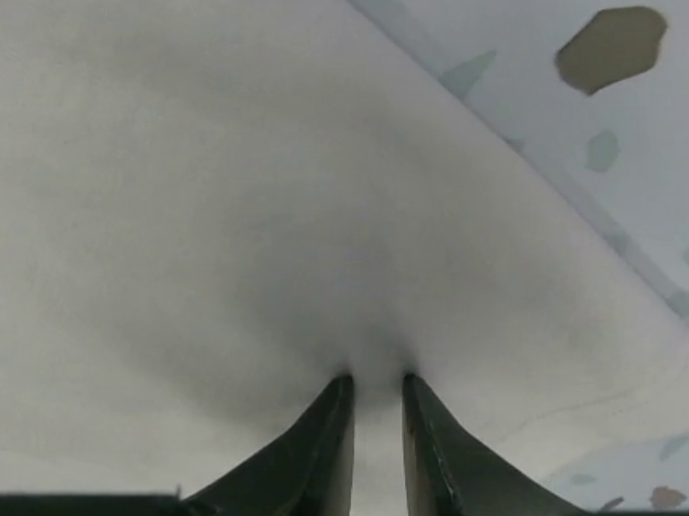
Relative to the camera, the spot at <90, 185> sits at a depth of 10.8 cm.
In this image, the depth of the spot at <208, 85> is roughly 10.0 cm.
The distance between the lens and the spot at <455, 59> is 10.2 cm.
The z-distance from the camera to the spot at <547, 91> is 10.8 cm.
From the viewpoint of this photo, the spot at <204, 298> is 12.5 cm away.
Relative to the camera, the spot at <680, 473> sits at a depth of 20.0 cm.
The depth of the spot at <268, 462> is 8.7 cm.
